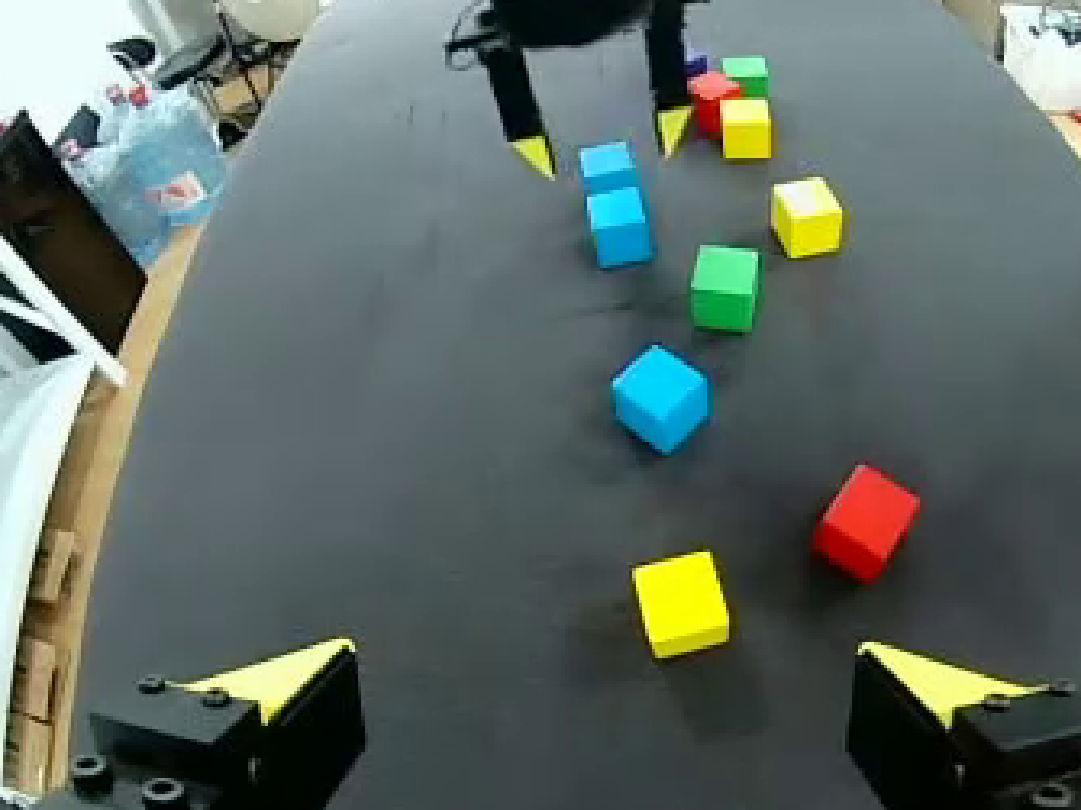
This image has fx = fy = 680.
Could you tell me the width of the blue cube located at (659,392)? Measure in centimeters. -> 4.0 cm.
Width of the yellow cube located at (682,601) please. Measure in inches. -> 1.2 in.
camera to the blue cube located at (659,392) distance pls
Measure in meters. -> 0.294 m.
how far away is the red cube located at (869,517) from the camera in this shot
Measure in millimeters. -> 248 mm.
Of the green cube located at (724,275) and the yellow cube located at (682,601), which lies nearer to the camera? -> The yellow cube.
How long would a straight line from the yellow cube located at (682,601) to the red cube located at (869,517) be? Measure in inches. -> 3.1 in.
